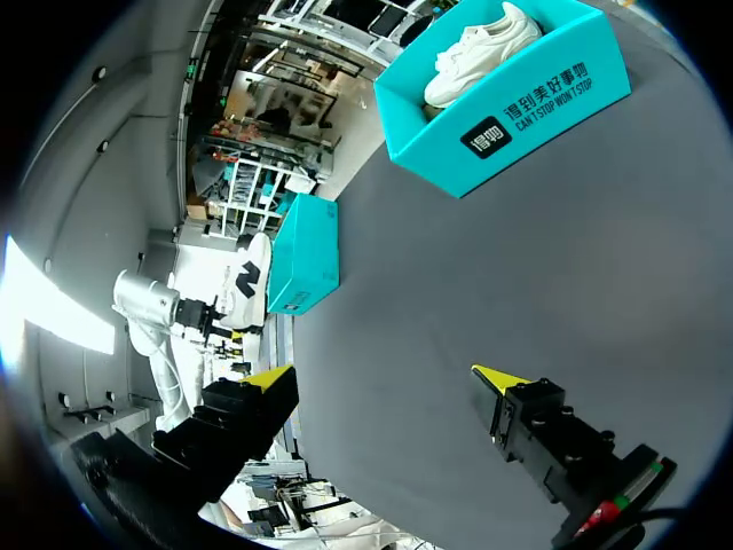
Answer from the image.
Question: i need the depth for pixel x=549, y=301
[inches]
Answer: 9.2 inches

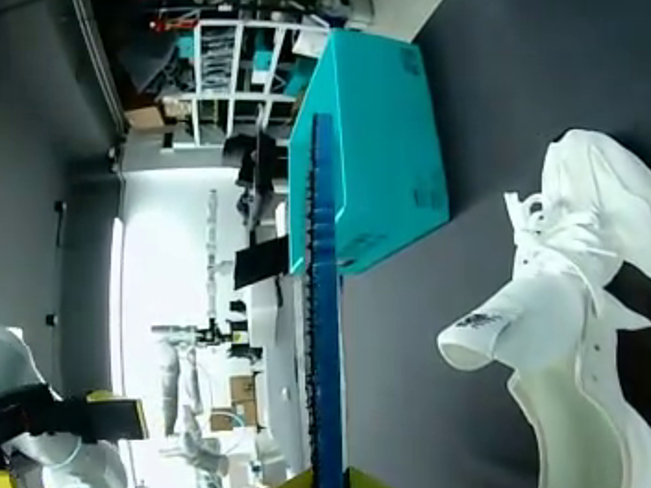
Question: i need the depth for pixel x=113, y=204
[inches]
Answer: 177.3 inches

